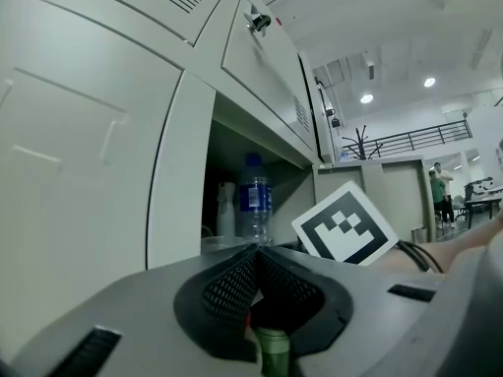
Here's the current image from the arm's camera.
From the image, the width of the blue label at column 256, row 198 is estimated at 56 millimeters.
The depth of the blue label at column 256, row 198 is 257 millimeters.
